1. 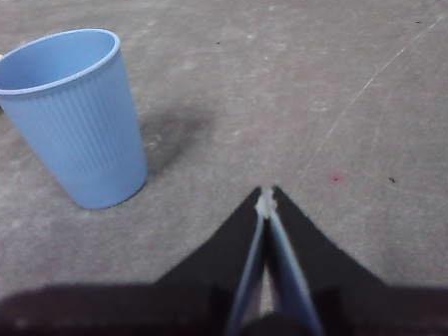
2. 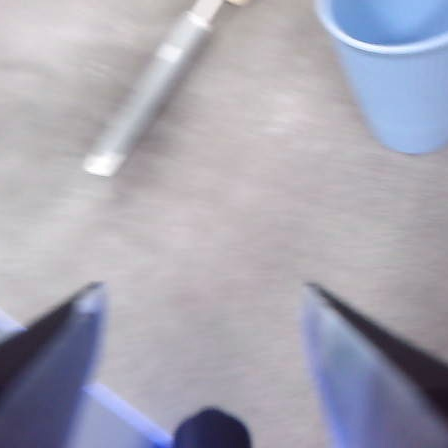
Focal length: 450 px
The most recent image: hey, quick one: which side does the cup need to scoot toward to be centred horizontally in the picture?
left
